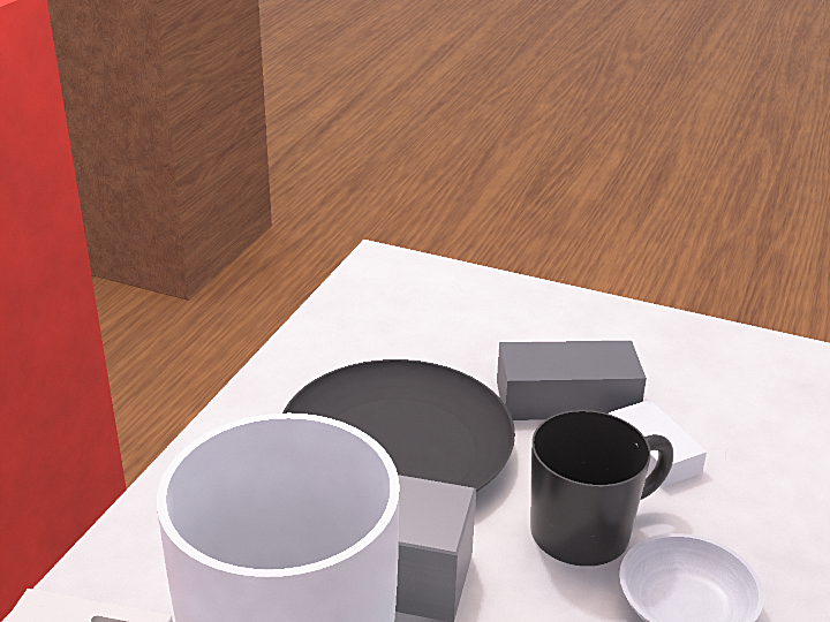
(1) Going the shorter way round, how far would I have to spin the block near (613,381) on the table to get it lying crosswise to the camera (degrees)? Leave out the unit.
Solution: 3
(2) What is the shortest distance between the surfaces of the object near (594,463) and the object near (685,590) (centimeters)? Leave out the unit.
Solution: 1.0
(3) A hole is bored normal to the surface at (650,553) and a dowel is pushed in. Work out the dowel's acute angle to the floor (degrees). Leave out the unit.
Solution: 33
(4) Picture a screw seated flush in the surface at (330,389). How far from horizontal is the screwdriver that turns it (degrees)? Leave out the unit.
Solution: 53
